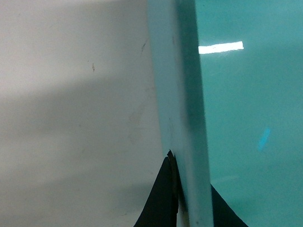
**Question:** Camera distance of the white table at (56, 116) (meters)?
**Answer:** roughly 0.144 m

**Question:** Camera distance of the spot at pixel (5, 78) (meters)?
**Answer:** roughly 0.140 m

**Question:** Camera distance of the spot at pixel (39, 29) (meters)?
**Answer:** roughly 0.141 m

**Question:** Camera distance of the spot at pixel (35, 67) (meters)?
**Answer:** roughly 0.142 m

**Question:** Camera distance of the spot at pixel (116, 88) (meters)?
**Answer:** roughly 0.146 m

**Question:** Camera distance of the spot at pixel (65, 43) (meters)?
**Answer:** roughly 0.143 m

